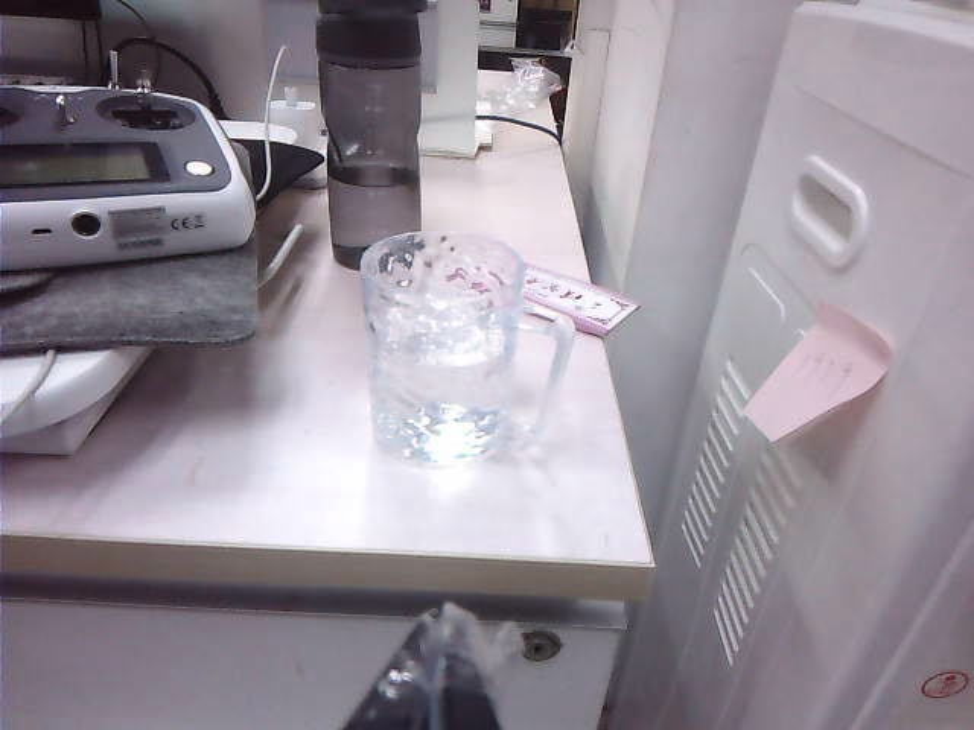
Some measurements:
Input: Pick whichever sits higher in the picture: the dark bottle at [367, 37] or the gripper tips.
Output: The dark bottle at [367, 37]
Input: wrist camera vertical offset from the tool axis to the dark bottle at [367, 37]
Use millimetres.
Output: Up: 48mm
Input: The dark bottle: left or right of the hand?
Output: Left
